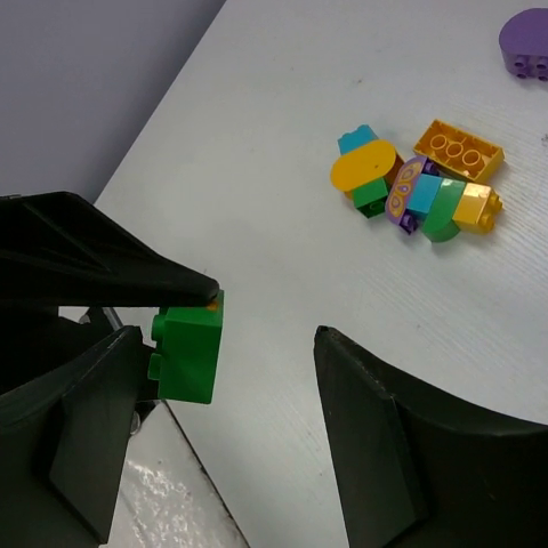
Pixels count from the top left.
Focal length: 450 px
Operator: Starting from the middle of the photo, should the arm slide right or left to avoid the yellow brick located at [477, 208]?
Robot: left
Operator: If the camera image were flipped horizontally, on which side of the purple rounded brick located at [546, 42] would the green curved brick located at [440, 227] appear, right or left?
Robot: right
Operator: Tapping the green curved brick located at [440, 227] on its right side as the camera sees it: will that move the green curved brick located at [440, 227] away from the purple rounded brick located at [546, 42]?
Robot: yes
